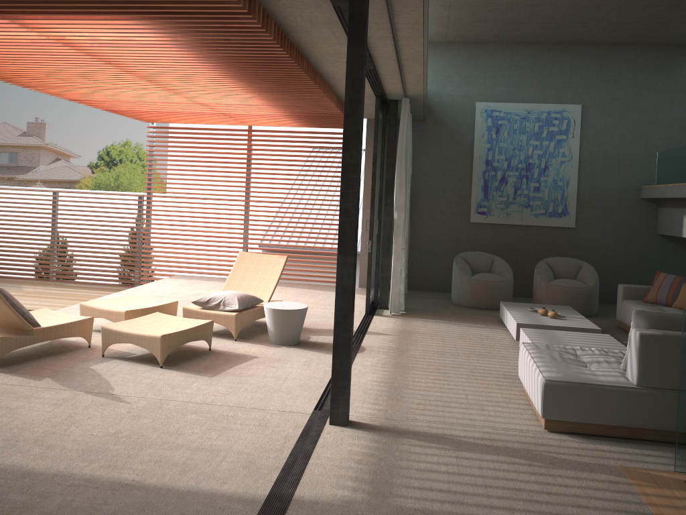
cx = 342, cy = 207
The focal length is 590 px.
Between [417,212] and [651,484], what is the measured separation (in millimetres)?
7092

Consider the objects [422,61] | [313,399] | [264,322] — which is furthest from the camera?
[264,322]

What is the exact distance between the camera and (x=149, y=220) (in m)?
11.1

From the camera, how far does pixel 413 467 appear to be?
344 cm

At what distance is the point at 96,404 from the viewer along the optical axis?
4.25m

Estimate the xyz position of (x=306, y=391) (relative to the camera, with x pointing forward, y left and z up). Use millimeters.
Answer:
(4746, 293, -1470)

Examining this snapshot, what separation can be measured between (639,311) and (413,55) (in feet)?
10.0

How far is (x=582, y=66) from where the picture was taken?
9.88m

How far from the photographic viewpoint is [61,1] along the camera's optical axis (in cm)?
400

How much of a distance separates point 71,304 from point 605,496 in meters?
8.26

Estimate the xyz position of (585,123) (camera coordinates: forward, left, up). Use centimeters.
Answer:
(988, -404, 141)

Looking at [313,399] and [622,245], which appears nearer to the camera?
[313,399]

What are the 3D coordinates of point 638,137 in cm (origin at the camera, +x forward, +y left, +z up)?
(977, -487, 116)

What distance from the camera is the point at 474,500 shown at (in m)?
3.08

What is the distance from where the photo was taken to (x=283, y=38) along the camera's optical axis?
494 centimetres

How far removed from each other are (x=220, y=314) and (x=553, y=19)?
20.7 feet

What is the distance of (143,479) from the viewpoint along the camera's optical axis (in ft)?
10.4

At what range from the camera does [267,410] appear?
14.0 feet

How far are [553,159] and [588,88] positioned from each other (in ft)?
4.30

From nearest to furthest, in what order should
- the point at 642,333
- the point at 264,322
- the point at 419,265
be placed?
the point at 642,333
the point at 264,322
the point at 419,265

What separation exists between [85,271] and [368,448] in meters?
13.6

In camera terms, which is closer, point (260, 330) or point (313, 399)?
point (313, 399)

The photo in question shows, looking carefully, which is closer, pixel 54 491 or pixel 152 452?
pixel 54 491
